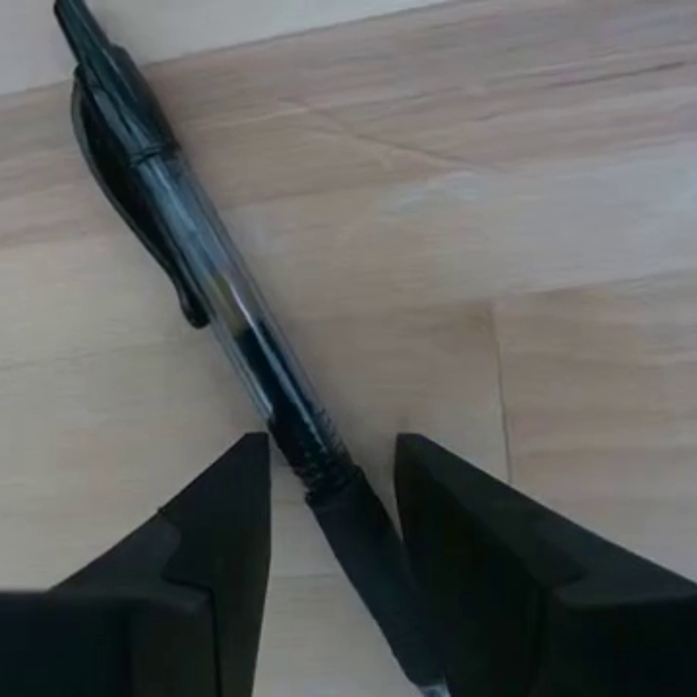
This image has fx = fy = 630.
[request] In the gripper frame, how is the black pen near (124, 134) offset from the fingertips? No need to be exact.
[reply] 3 cm to the left / 5 cm up / 1 cm forward.
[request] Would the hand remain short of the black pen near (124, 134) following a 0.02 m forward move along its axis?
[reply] No.
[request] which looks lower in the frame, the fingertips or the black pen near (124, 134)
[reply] The fingertips.
